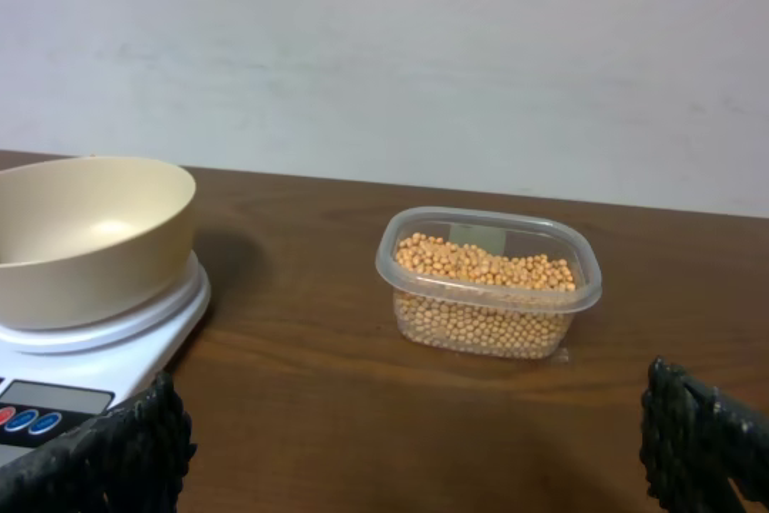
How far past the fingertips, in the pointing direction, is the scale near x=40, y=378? roughly 15.0 centimeters
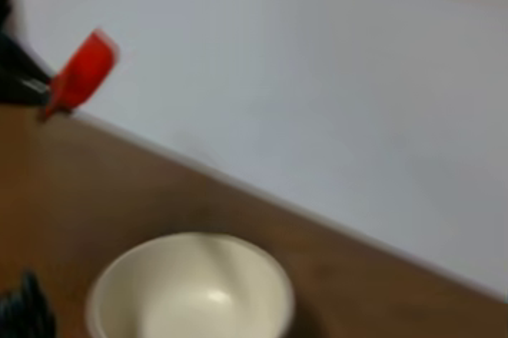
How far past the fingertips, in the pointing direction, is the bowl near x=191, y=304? roughly 28.2 centimeters
